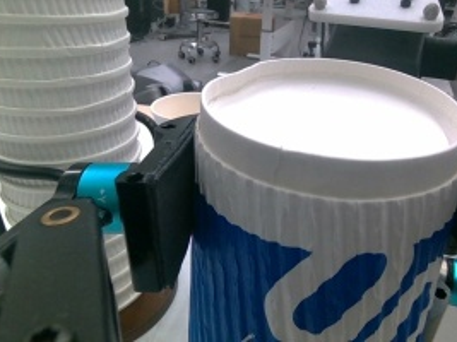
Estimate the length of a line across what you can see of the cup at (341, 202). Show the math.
True size: about 5.3 cm
Endpoints: (200, 198), (456, 206)
Size in pixels = sqrt((456 - 200)^2 + (206 - 198)^2) = 256 px
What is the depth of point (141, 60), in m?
3.00
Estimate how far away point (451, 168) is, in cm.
7.1
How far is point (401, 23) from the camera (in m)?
0.14
